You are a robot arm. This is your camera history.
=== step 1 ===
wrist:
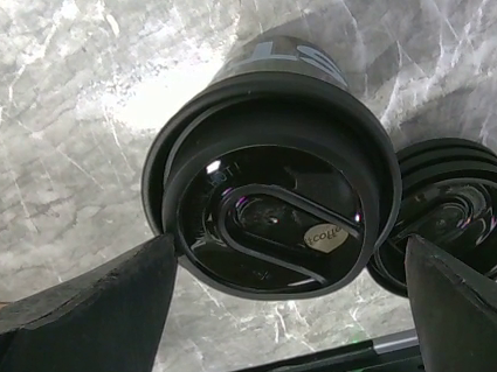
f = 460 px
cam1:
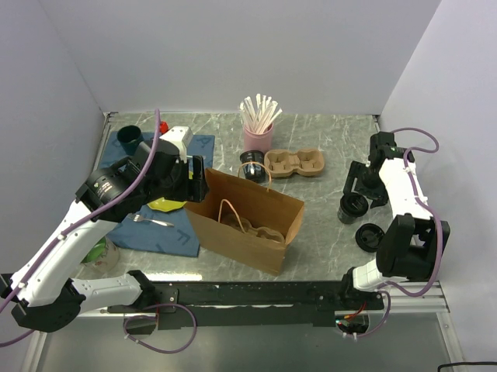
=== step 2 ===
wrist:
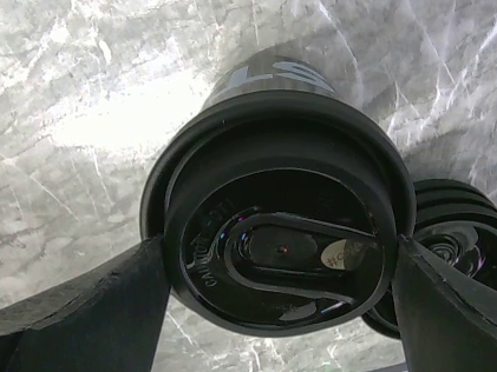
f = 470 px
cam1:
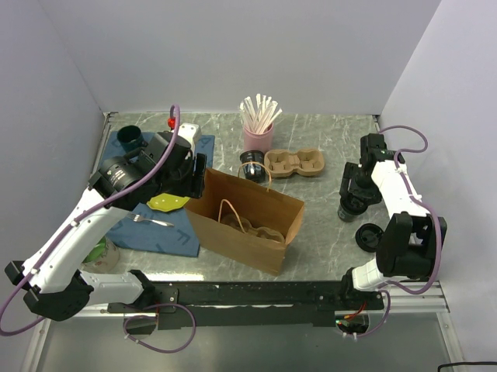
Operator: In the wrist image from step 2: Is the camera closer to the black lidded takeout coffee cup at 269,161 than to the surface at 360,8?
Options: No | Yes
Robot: Yes
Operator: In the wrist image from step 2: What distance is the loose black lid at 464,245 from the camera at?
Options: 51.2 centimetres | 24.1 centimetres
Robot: 24.1 centimetres
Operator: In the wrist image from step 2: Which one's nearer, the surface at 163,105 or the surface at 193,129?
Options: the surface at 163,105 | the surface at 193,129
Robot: the surface at 193,129
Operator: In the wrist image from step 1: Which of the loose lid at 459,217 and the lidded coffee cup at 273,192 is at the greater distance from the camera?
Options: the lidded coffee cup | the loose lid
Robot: the loose lid
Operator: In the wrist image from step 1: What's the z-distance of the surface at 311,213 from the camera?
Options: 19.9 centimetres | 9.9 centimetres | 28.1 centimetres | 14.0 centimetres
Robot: 14.0 centimetres
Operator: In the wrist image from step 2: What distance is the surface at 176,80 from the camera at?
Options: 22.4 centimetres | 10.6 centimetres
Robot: 22.4 centimetres
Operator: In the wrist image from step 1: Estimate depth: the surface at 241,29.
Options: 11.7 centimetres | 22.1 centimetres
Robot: 22.1 centimetres
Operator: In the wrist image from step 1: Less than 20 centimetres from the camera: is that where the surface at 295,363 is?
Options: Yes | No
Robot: No
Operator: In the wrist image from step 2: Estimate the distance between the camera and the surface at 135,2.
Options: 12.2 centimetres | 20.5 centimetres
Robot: 20.5 centimetres
